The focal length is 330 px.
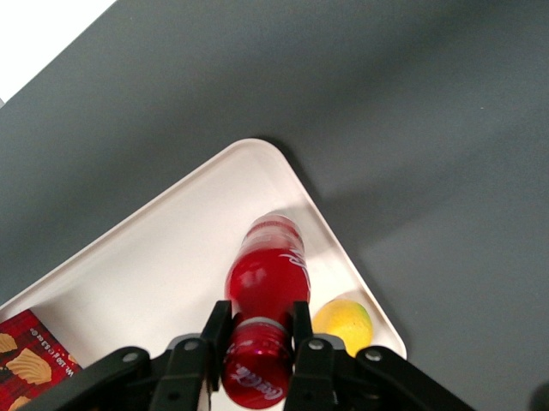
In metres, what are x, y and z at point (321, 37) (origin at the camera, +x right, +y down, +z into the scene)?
(0.036, -0.142, 0.276)

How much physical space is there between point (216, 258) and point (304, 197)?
10.2 cm

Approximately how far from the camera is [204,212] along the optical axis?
1.016ft

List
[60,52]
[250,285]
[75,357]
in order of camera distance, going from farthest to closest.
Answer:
[75,357] > [60,52] > [250,285]

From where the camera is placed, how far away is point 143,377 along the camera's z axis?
101mm

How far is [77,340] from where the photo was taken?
34.5cm

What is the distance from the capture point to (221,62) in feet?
0.943

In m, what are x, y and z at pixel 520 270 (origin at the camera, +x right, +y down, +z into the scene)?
(0.214, 0.057, 0.290)

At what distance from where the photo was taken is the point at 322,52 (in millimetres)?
278

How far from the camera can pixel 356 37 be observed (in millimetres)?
273

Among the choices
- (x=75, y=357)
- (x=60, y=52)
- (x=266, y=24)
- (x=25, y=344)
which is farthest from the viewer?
(x=75, y=357)

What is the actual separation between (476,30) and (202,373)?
0.312 metres

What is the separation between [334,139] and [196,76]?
134 mm

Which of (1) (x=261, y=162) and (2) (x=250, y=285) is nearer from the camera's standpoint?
(2) (x=250, y=285)

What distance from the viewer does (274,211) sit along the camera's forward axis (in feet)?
0.993

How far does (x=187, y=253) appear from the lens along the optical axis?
0.318 metres

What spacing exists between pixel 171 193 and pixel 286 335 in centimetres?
21.6

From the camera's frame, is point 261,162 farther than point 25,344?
No

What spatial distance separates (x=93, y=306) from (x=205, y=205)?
0.537 ft

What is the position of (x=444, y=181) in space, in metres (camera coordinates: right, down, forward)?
(0.144, -0.022, 0.285)

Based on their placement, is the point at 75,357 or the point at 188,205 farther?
the point at 75,357

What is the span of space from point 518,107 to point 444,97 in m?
0.060

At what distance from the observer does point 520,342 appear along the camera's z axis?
0.984ft
